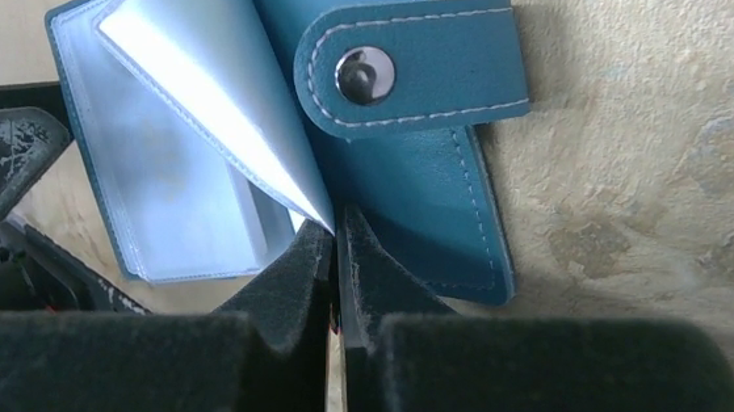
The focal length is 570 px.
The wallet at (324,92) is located 6.4 cm from the end effector's fingertips.
